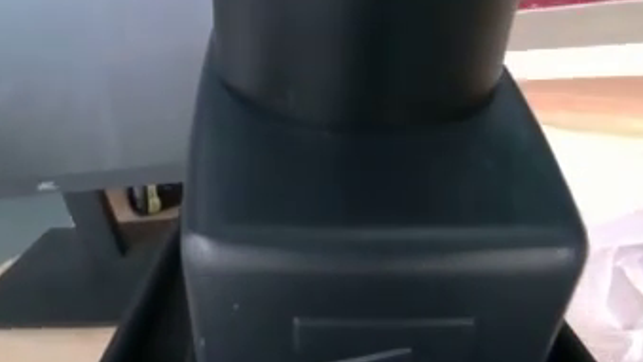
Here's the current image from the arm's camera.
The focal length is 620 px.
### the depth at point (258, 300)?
roughly 5.6 centimeters

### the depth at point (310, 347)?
roughly 6.0 centimeters

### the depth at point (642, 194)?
roughly 32.4 centimeters

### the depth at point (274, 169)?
roughly 6.1 centimeters

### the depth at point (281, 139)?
roughly 6.4 centimeters

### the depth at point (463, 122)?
roughly 6.8 centimeters

